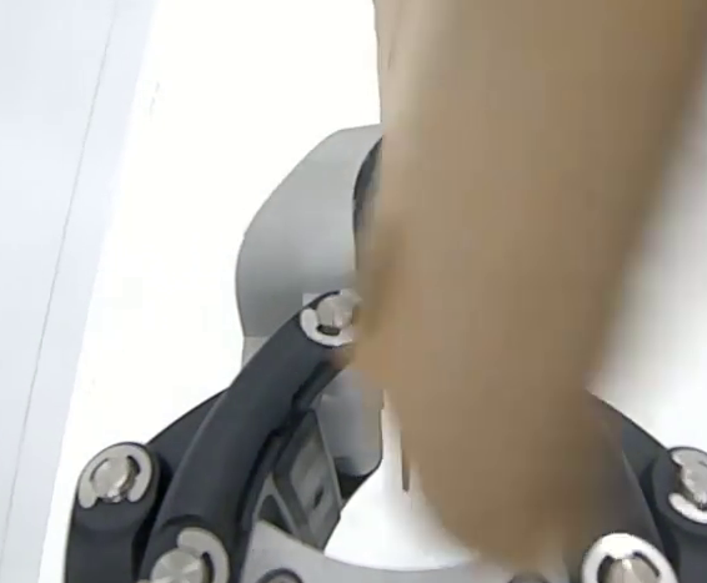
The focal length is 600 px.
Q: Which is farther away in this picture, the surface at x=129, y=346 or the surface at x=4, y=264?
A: surface at x=4, y=264
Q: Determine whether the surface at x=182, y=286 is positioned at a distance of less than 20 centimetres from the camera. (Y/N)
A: N
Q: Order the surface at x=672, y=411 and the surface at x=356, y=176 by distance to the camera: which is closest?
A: surface at x=356, y=176
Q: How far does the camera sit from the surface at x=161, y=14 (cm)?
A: 43.5
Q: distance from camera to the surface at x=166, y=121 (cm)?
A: 41.7
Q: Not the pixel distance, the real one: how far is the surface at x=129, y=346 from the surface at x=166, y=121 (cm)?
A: 15.4
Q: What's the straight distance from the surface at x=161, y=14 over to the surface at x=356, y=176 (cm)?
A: 40.2
